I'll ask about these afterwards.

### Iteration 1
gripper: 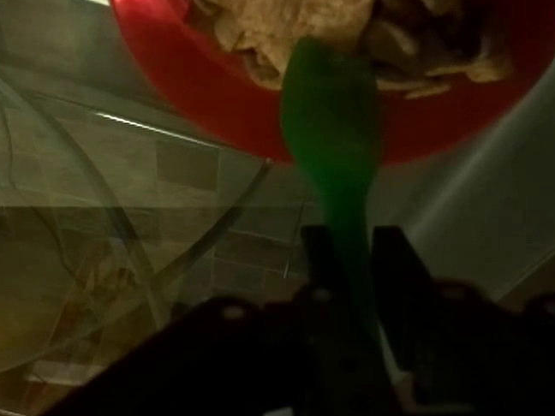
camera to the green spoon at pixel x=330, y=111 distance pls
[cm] 16.9 centimetres.
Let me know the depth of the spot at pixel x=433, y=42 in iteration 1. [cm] 18.2 centimetres.

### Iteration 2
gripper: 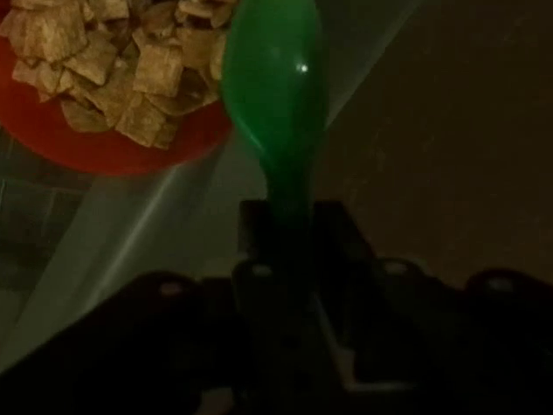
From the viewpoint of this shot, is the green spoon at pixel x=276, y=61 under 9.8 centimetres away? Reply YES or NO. NO.
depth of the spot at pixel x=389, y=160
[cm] 40.7 centimetres.
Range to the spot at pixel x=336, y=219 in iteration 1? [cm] 15.8 centimetres.
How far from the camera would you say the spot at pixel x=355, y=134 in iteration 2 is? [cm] 43.0 centimetres.

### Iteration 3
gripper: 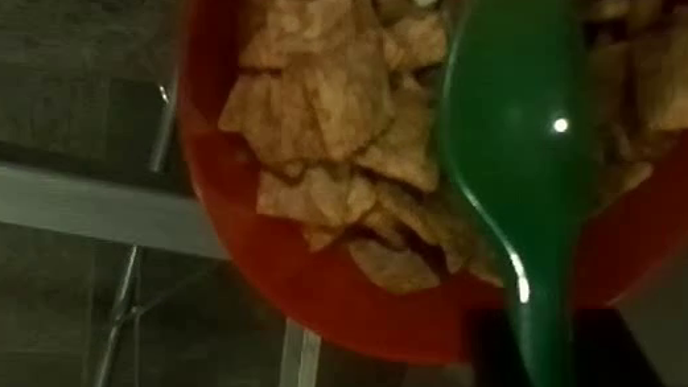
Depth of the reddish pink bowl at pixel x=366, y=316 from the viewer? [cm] 20.3 centimetres.
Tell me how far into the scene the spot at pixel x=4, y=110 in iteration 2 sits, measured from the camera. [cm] 24.4 centimetres.
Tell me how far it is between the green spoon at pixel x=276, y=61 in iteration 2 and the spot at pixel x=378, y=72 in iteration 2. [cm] 25.2 centimetres.

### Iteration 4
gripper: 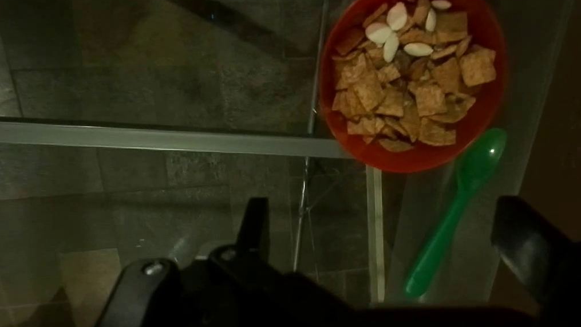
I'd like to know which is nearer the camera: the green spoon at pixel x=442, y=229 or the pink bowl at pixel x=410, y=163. The pink bowl.
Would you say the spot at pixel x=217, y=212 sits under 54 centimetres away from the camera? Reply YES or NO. NO.
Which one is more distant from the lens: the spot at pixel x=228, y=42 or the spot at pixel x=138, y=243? The spot at pixel x=138, y=243.
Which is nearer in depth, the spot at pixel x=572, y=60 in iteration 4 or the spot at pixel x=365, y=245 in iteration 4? The spot at pixel x=572, y=60 in iteration 4.
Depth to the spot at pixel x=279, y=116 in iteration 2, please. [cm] 16.2 centimetres.
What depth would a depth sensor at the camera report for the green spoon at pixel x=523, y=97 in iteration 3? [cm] 16.9 centimetres.
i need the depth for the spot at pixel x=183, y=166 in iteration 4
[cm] 110.0 centimetres.
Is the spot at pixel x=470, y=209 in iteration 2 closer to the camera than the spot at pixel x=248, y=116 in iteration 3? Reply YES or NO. NO.
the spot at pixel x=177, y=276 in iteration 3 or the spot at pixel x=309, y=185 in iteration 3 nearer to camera The spot at pixel x=309, y=185 in iteration 3.
